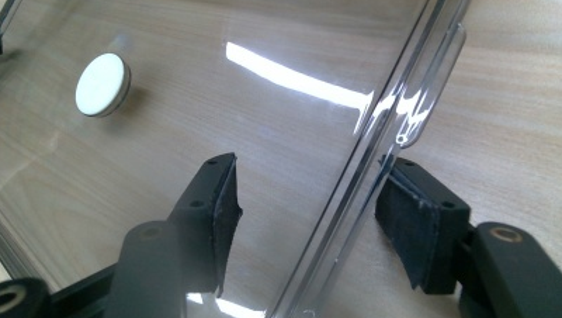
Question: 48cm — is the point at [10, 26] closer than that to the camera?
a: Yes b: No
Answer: a

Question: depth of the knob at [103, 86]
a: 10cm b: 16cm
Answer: b

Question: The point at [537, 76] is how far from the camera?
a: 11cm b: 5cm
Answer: a

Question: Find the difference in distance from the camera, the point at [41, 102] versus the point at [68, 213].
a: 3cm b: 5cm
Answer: b

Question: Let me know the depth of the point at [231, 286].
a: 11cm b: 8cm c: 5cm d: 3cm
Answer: a

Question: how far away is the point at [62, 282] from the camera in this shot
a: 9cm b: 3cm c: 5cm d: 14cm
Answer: d

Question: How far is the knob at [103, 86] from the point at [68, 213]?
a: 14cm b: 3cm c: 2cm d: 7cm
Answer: d

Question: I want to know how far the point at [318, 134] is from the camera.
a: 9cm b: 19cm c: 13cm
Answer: c

